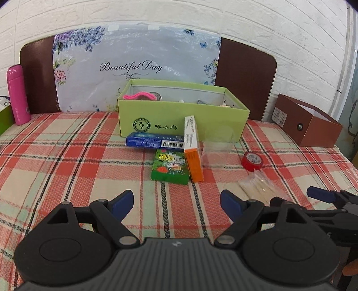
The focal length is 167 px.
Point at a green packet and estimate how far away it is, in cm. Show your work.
Position in the image: (170, 168)
Edge pixels: (152, 164), (188, 169)
Size in pixels = √((188 - 152)² + (169 - 164)²) = 36 px
True size ≈ 5.7 cm
Depth = focal length × true size / size in pixels = 167 × 5.7 / 36 = 26.4 cm
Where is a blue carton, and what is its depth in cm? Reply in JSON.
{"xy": [154, 141], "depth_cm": 29.0}
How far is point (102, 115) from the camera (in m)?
0.413
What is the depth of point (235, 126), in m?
0.350
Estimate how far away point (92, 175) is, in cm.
25.0
